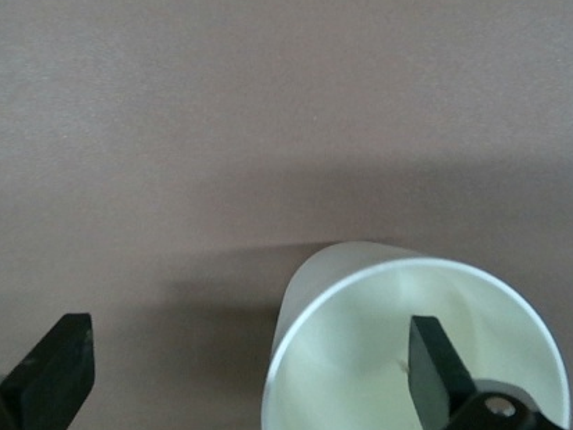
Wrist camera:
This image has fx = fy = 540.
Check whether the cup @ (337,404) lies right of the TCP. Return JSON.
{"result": true}
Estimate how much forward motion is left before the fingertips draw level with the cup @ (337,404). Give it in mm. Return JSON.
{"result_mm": 29}
